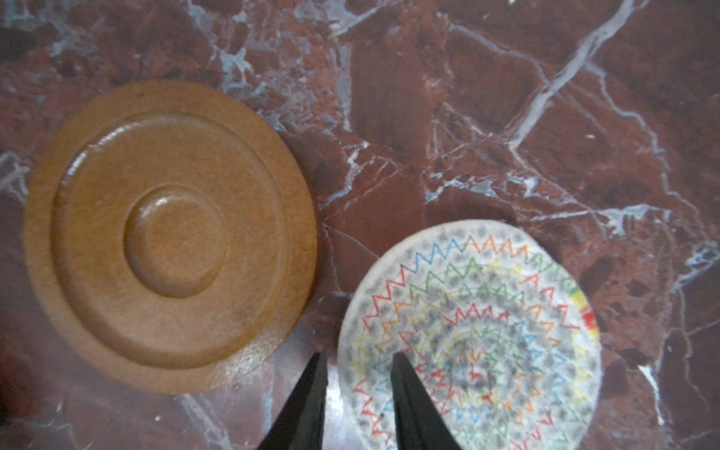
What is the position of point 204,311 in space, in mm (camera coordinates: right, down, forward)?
(-60, 32, 98)

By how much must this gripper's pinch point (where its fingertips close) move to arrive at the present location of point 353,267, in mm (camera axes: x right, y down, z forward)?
(-1, -34, 11)

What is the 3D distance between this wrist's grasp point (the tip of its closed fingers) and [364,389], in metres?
0.013

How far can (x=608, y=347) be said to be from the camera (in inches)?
4.23

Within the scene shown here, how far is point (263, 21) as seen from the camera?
0.100 metres

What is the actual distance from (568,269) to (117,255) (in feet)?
0.593

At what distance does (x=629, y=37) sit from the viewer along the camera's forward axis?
10.0cm

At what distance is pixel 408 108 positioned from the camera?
0.102 meters

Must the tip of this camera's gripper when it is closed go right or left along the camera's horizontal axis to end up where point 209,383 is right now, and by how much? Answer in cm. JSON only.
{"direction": "left", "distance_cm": 5.6}

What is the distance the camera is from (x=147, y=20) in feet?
0.328

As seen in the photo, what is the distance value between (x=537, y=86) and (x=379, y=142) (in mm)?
66

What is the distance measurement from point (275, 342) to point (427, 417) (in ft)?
0.192

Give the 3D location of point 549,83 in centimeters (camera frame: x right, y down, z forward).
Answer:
(7.6, -5.3, 10.1)

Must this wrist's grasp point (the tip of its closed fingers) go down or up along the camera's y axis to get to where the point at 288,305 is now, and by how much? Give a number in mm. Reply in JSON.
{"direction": "up", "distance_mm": 22}

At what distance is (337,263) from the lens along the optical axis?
0.346ft

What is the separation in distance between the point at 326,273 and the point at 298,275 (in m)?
0.015

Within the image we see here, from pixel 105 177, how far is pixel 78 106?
34mm

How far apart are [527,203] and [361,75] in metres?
0.083

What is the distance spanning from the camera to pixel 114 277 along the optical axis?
97mm

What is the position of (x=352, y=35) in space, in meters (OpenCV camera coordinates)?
(-0.002, -0.070, 0.100)

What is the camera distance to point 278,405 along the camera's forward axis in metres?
0.109

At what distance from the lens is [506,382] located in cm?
10.1
